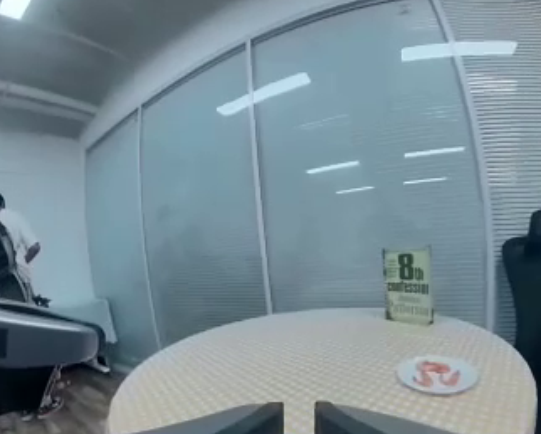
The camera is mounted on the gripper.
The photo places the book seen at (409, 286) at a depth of 0.7 m.
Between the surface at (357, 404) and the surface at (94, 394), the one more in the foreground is the surface at (357, 404).
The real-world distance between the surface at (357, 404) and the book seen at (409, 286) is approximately 0.5 m.
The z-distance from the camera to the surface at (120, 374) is 2.1 m.
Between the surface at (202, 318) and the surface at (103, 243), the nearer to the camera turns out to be the surface at (202, 318).
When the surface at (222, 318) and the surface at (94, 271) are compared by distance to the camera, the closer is the surface at (222, 318).
